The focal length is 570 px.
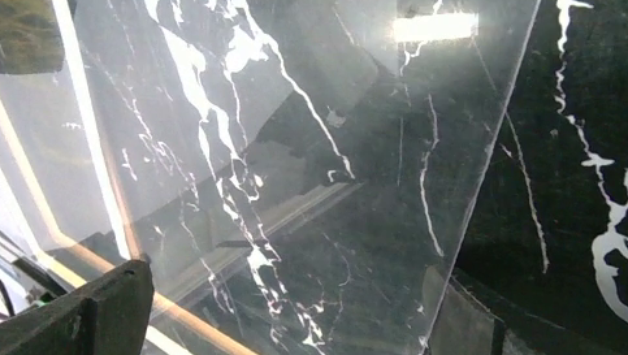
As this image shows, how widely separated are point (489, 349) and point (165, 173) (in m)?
0.167

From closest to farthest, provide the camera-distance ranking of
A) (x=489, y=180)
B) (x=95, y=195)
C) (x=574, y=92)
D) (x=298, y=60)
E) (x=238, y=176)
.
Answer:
(x=574, y=92), (x=489, y=180), (x=298, y=60), (x=238, y=176), (x=95, y=195)

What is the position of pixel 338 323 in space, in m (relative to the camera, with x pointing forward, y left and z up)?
(0.196, -0.009, -0.051)

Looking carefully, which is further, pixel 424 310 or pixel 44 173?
pixel 44 173

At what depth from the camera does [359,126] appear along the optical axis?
145mm

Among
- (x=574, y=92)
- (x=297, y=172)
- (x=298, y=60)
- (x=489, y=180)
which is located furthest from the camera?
(x=297, y=172)

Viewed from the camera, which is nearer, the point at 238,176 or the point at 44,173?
the point at 238,176

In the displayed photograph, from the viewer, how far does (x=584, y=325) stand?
0.126 metres

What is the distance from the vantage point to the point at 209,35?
6.65 inches

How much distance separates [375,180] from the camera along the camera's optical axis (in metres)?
0.150

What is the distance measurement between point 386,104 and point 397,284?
0.187ft

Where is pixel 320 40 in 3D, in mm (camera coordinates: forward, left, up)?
(140, -2, 33)

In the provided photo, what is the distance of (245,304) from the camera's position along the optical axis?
23.9cm

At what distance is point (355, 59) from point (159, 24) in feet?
0.261

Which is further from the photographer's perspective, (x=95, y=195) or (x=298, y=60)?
(x=95, y=195)

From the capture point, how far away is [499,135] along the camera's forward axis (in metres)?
0.119

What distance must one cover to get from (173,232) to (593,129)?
0.628 feet

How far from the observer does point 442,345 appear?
12.7 centimetres

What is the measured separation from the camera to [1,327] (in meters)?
0.096

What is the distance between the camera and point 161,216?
9.99 inches

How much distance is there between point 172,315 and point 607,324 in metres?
0.227

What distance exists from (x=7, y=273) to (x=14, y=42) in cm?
44.0

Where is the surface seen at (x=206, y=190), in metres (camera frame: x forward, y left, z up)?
(0.215, 0.041, -0.005)
